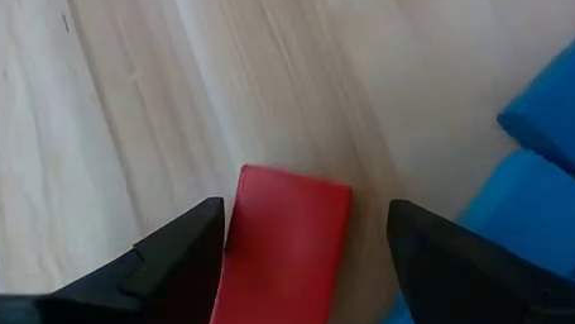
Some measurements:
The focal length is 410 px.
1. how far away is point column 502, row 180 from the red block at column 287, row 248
2.2 inches
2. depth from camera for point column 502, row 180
4.0 inches
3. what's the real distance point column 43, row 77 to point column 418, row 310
5.0 inches
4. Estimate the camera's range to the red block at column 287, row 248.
4.2 inches
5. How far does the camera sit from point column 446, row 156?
4.6 inches
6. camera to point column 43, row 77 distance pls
5.0 inches
